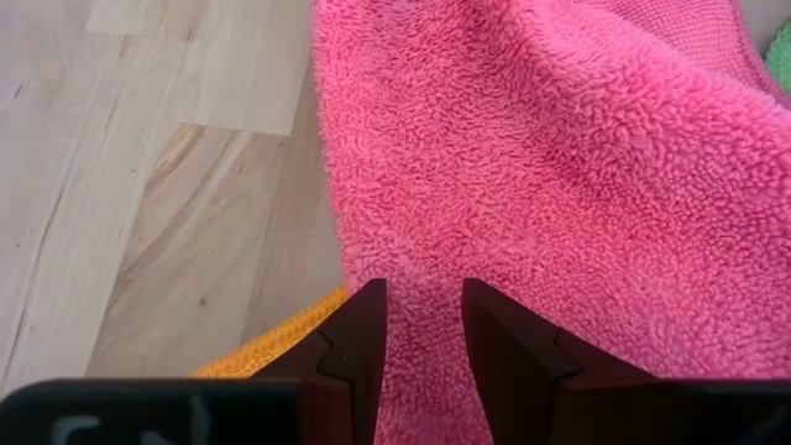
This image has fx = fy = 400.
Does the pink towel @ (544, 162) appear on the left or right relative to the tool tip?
Right
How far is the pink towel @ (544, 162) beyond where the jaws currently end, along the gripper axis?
3.2 cm
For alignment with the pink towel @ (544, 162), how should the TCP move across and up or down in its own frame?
Right: 3.8 cm, up: 2.9 cm
